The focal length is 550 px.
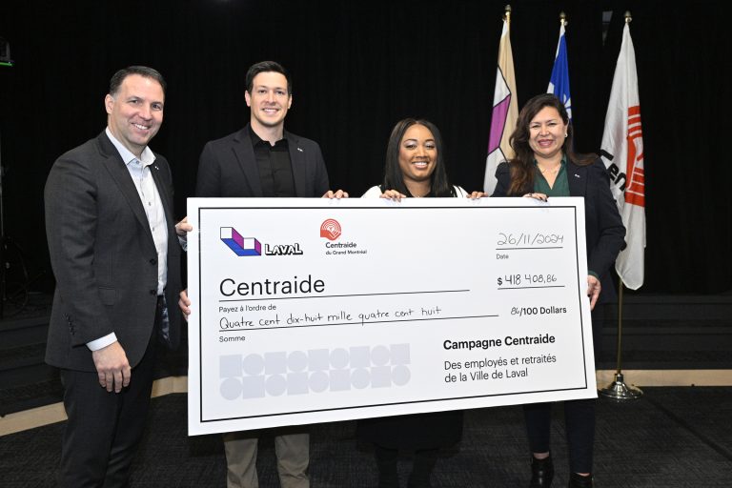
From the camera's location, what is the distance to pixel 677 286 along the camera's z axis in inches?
225

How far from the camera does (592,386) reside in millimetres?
2152

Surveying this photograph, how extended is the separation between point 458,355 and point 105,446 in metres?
1.24

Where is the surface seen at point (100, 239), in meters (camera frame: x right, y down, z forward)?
(-0.84, -0.01, 1.74)

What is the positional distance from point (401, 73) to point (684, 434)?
151 inches

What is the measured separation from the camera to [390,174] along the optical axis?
2.25 m

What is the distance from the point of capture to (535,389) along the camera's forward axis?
210cm

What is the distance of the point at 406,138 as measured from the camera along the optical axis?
7.27 ft

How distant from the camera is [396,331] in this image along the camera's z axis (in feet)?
6.55

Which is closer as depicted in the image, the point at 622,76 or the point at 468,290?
the point at 468,290

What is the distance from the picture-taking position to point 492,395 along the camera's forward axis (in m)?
2.06

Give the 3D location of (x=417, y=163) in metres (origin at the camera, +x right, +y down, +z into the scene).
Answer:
(0.21, -0.32, 2.19)

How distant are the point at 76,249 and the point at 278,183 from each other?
88 centimetres

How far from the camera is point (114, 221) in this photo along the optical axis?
5.71 ft

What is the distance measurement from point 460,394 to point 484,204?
72 cm

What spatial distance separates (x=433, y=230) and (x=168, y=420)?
254 centimetres

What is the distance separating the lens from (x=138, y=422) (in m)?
1.97

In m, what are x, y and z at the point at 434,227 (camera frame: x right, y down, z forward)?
(0.26, -0.06, 2.05)

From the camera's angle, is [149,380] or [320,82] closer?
[149,380]

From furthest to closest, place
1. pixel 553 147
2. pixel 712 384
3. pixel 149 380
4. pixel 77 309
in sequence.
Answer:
pixel 712 384, pixel 553 147, pixel 149 380, pixel 77 309

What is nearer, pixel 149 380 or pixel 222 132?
pixel 149 380

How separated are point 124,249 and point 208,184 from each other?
0.57 meters

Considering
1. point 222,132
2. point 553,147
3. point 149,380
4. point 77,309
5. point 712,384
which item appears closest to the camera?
point 77,309
